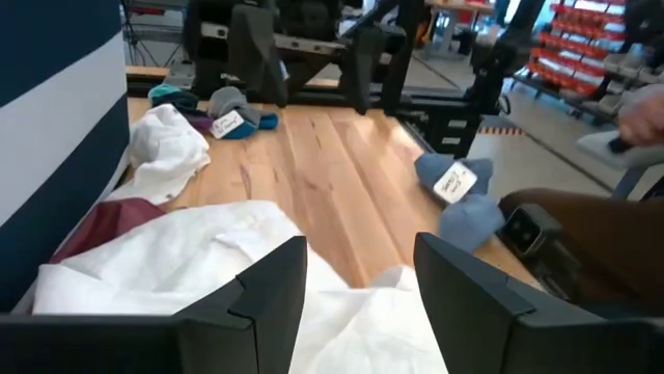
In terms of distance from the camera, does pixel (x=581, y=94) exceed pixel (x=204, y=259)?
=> yep
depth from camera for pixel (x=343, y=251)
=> approx. 35.5 cm
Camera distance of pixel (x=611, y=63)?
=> approx. 325.6 cm
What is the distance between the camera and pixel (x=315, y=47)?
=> approx. 29.5 cm
